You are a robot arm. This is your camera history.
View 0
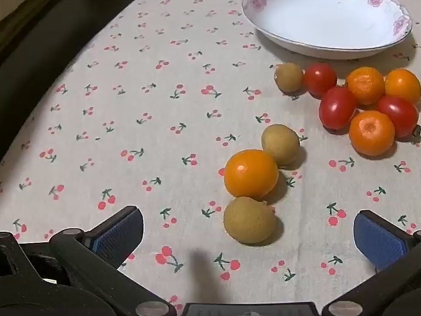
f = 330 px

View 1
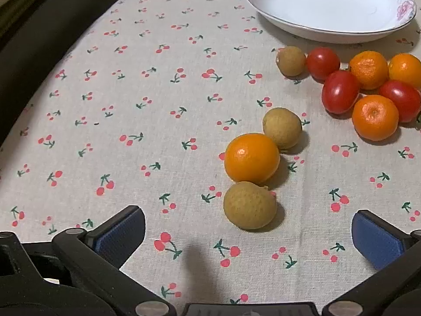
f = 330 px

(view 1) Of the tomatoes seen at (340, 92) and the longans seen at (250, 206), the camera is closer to the longans.
